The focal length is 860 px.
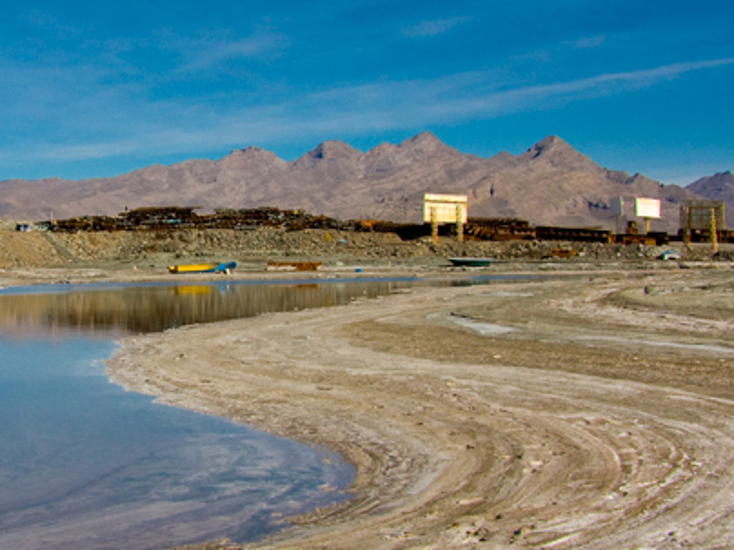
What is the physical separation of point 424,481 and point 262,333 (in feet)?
57.4

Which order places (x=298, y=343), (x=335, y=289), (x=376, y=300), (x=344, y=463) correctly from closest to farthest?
1. (x=344, y=463)
2. (x=298, y=343)
3. (x=376, y=300)
4. (x=335, y=289)

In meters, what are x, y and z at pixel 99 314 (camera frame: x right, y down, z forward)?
(-11.86, 1.82, 36.50)

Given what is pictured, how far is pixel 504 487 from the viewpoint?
10.7m

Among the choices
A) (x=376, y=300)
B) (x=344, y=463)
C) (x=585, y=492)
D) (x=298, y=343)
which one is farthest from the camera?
(x=376, y=300)

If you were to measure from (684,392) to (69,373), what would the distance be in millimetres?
13234

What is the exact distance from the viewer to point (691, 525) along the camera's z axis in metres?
9.13

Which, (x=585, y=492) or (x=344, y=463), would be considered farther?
(x=344, y=463)

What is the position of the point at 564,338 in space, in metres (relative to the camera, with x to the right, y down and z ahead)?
(5.46, 1.86, 26.84)

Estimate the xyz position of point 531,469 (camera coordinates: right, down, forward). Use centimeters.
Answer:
(198, 248, 1164)

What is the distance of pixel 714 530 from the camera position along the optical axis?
29.4 ft

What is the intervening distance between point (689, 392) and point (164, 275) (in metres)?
62.0

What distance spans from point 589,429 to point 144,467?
680 cm

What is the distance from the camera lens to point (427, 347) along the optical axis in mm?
24759

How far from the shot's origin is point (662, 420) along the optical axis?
48.5 ft

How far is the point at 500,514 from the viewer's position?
31.2 ft

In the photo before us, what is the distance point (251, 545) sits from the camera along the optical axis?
8.52m

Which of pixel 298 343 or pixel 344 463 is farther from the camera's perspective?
pixel 298 343

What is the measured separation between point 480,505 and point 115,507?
4.15 metres

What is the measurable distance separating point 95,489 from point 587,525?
5.73 metres

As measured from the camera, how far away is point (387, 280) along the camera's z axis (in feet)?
227

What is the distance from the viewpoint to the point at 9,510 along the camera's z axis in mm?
9416
